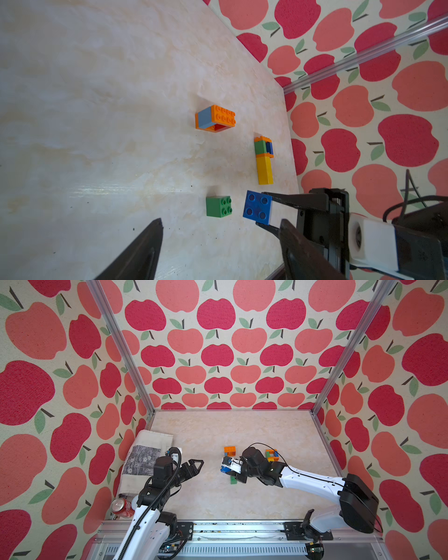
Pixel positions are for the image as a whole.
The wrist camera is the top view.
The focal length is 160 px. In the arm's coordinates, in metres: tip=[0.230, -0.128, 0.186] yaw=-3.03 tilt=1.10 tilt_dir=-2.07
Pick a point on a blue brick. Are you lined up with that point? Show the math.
Blue brick: at (258, 207)
Spot straight below the gripper: (121, 210)
Gap right in the image ≈ 0.103 m
Gap up in the image ≈ 0.004 m
Image right, in the arm's axes = (cos(yaw), sin(yaw)) = (cos(-3.03), sin(-3.03)) = (-0.994, -0.111)
Image up, in the arm's axes = (-sin(yaw), cos(yaw)) = (0.111, -0.994)
Move = gap right * image right + gap up * image up = 0.103 * (-0.994, -0.111) + 0.004 * (0.111, -0.994) = (-0.102, -0.015) m
Goal = tip + move = (0.230, -0.128) + (-0.102, -0.015) = (0.128, -0.143) m
Length of the move = sqrt((-0.102)^2 + (-0.015)^2) = 0.103 m
Lined up (within 0.02 m)? 0.103 >= 0.02, so no
